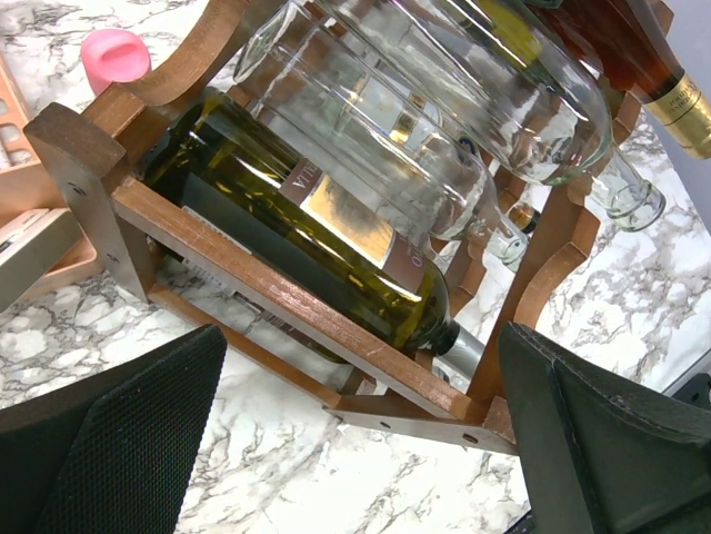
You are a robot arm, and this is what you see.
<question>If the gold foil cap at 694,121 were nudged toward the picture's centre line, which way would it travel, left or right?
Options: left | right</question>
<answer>left</answer>
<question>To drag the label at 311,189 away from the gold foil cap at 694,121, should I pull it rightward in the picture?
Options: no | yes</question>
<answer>no</answer>
